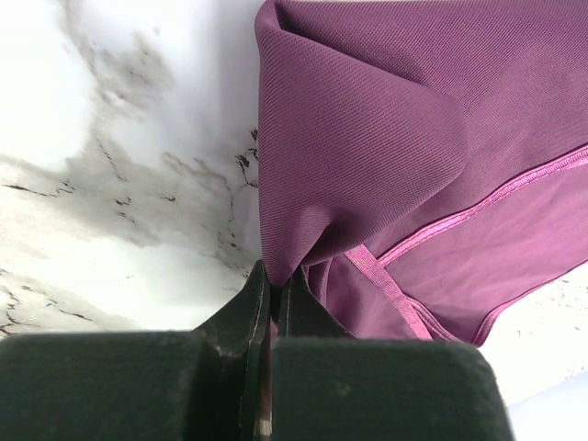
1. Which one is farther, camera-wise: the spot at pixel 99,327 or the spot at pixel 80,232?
the spot at pixel 99,327
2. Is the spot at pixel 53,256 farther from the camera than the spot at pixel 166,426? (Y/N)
Y
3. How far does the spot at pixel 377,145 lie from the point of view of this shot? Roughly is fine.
10 cm
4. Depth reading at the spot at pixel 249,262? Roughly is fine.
15 cm
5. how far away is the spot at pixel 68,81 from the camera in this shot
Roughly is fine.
8 cm
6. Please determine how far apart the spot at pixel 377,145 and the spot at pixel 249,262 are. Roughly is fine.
8 cm
